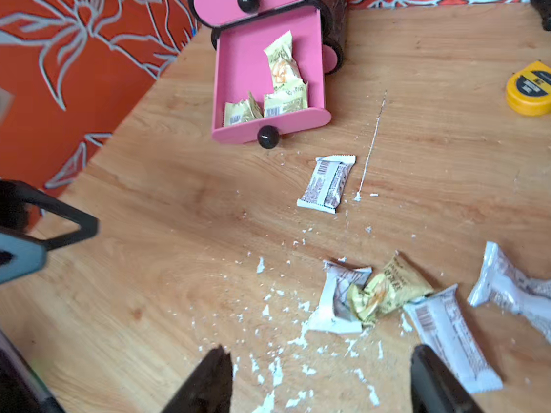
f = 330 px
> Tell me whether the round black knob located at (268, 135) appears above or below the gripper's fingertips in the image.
In the image, the round black knob located at (268, 135) is above the gripper's fingertips.
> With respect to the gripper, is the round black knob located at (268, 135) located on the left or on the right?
Easy: left.
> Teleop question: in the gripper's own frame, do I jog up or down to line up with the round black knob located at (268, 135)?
Move the gripper down.
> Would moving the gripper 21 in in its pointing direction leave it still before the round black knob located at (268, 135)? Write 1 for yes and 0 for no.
0
